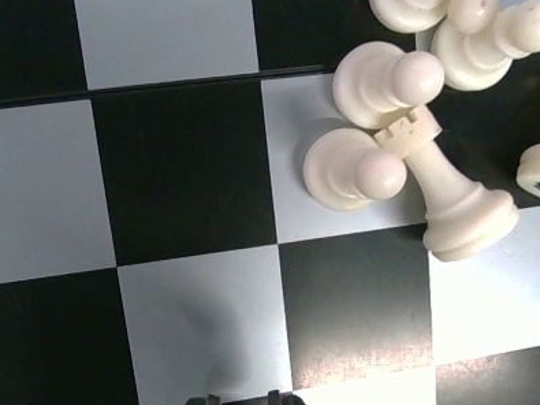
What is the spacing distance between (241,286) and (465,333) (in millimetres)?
51

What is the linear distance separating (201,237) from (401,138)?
42 millimetres

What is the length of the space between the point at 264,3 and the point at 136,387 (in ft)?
0.26

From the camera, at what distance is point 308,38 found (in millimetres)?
103

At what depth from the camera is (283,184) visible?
0.346 feet

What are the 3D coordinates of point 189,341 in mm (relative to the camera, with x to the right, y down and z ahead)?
(-16, 28, 105)

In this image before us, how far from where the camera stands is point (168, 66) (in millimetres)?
99

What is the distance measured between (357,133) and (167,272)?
4.5cm

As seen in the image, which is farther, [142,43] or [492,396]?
[492,396]

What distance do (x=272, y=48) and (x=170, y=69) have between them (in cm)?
2.0

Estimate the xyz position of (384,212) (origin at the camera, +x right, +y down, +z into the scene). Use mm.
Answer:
(23, 2, 110)

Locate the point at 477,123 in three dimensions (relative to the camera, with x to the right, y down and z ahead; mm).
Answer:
(42, -16, 112)

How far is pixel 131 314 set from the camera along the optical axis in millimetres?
102

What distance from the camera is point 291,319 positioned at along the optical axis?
0.357 feet

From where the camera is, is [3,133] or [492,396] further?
[492,396]

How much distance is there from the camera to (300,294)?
109 millimetres

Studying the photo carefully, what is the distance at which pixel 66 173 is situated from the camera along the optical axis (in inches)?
3.83

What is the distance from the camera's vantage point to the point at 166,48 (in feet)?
0.32

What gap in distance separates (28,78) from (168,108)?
2.5cm

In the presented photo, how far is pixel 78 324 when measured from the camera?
10.1cm
